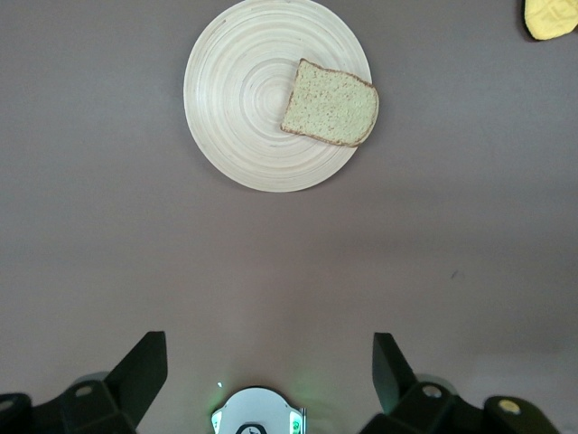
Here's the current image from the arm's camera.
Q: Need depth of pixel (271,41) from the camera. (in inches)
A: About 21.9 in.
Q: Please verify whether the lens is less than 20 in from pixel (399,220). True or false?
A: False.
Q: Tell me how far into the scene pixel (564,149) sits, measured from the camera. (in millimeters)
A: 612 mm.
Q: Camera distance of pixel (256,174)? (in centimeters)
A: Around 60.7 cm.
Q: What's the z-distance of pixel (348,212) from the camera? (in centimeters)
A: Its depth is about 64.0 cm.
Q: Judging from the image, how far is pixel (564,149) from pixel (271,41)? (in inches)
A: 21.3 in or so.
